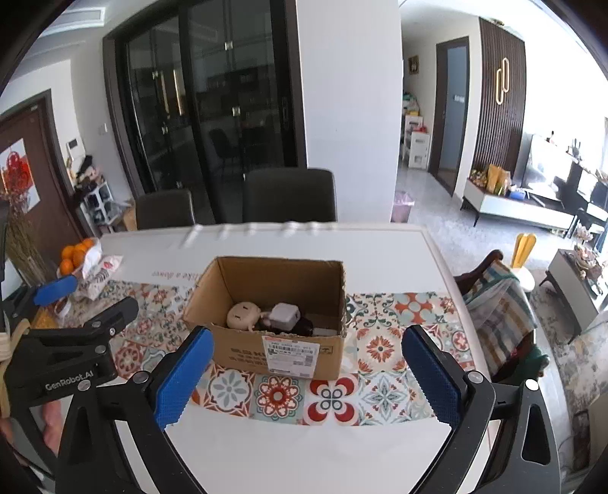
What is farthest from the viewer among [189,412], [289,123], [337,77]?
[289,123]

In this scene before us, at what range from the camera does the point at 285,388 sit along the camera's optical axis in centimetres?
36.9

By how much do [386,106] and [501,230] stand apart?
6.420ft

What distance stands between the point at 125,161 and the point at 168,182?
0.476m

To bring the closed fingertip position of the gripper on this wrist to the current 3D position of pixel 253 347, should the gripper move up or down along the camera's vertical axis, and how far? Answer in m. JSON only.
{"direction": "down", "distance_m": 0.084}

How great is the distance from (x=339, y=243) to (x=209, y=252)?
394mm

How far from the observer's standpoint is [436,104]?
2.439m

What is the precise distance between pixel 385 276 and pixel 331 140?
1.100 m

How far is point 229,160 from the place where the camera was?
1556 millimetres

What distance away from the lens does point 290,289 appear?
0.435 metres

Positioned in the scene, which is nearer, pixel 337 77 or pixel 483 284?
pixel 483 284

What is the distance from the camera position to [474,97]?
4.969 feet

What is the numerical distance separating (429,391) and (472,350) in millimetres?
434

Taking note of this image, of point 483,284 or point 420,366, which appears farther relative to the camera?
point 483,284

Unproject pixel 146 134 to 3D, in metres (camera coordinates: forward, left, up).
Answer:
(1.421, 1.373, 1.081)

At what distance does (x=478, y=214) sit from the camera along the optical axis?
6.199 feet

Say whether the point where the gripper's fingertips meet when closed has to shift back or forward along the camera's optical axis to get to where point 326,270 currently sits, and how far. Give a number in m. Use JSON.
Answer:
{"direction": "forward", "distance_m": 0.266}

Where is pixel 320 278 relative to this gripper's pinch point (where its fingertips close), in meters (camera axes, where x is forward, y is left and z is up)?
(0.279, -0.022, 0.007)

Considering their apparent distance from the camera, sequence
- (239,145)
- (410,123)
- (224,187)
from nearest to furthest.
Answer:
(239,145) < (224,187) < (410,123)

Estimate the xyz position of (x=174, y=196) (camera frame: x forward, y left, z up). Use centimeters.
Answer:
(81.9, 54.2, 26.7)

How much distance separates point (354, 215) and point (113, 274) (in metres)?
1.519

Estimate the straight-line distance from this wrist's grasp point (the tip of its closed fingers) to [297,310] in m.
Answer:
0.290

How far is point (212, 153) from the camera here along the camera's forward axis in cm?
151.4

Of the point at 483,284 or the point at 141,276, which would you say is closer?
the point at 483,284

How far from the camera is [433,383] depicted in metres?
0.078

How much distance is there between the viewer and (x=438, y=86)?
7.350 feet

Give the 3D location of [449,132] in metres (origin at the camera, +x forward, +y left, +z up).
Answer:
(2.657, -2.135, 1.942)
